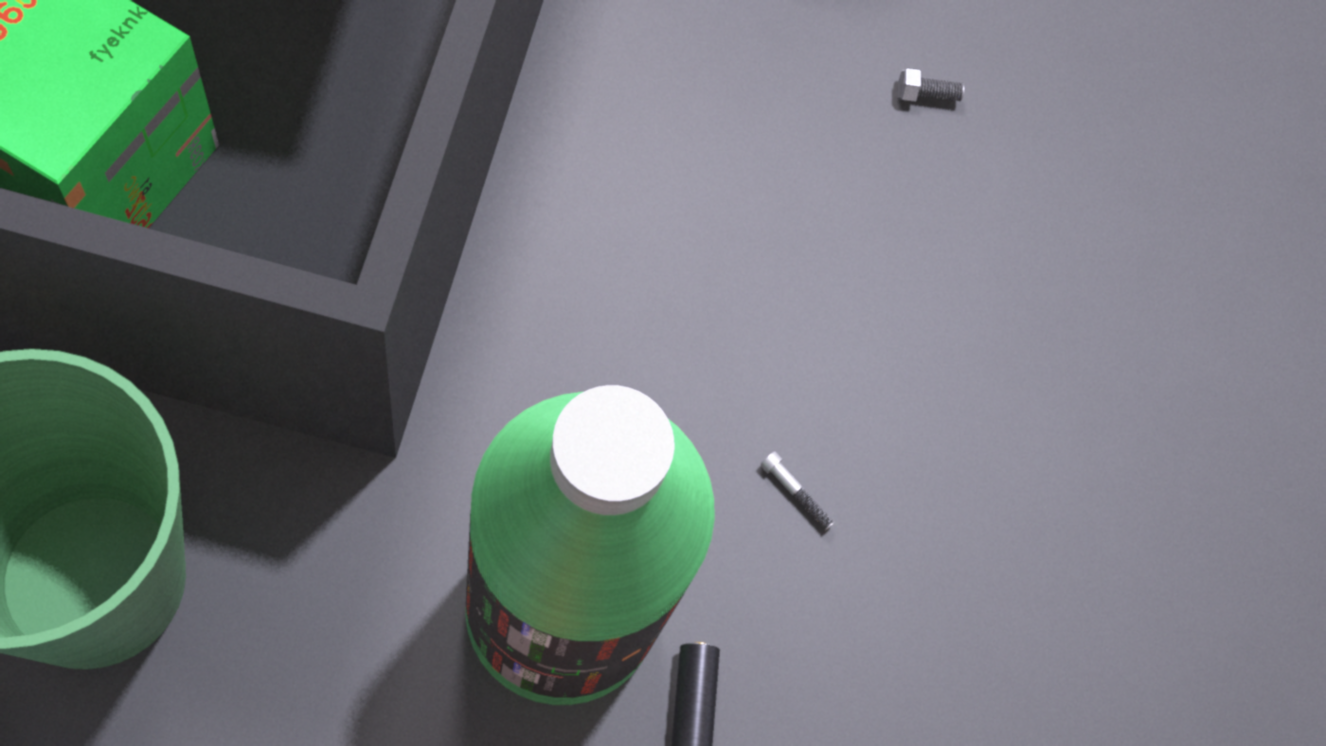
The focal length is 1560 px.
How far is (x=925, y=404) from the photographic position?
0.61 metres

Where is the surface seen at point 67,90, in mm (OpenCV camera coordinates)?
(-198, -94, 520)

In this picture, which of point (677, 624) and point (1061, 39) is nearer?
point (677, 624)

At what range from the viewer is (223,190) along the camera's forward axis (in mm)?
597

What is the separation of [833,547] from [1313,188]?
10.65 inches

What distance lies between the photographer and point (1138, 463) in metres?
0.61

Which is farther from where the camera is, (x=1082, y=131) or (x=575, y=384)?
(x=1082, y=131)

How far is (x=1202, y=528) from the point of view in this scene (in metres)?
0.60

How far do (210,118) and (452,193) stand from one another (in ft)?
0.39

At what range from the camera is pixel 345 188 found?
1.982ft

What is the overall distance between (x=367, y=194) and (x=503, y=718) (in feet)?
0.68

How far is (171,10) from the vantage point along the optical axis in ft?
2.04

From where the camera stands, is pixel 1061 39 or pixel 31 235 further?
pixel 1061 39

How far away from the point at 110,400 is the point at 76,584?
0.308 feet

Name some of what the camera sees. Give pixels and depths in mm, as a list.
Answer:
- bolt [926, 87]: 648 mm
- bottle [582, 541]: 407 mm

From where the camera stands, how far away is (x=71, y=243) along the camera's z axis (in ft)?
1.50

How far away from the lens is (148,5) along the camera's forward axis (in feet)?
2.04

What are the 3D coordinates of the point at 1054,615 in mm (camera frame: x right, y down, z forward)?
(146, 90, 582)
